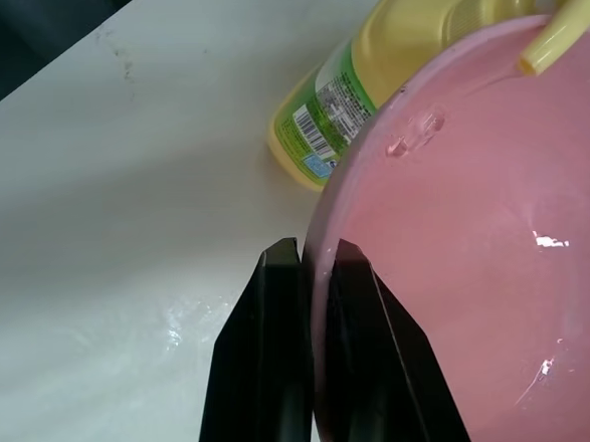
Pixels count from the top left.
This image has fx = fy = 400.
- pixel (496, 316) vs pixel (37, 370), which is further away
A: pixel (37, 370)
B: pixel (496, 316)
- A
- the camera and pixel (76, 333) more than 6 in apart?
A: Yes
B: No
- A
- How far does pixel (478, 280) lie from the point of view of this shot?
A: 1.4 in
B: 3.5 in
C: 2.2 in
D: 5.6 in
- D
- Could you estimate how far pixel (191, 311) is from the camera?
A: 18.2 in
B: 63.1 in
C: 9.8 in
D: 33.9 in
- C
- Pixel (153, 308) is less than 7 in from camera, true?
A: No
B: Yes
- A
- So how far away from us is pixel (139, 426) in this picture?
A: 9.2 in
B: 4.8 in
C: 2.5 in
D: 1.3 in
- A
- How much distance lies between pixel (478, 280) and pixel (153, 308), point to point?
A: 4.5 in
B: 7.2 in
- B
